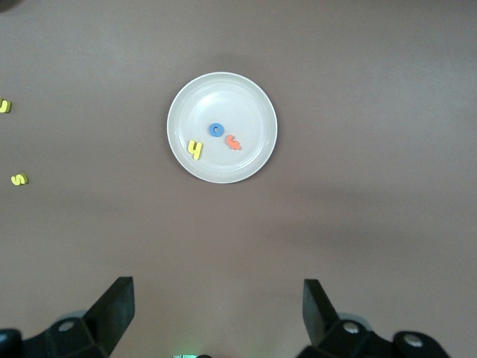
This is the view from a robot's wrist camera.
To bring the jaws onto the plate at x=222, y=117 vertically in the wrist view, the gripper should travel 5.2 in up.
The remaining forward travel before the fingers are even with the plate at x=222, y=117 is 15.2 in.
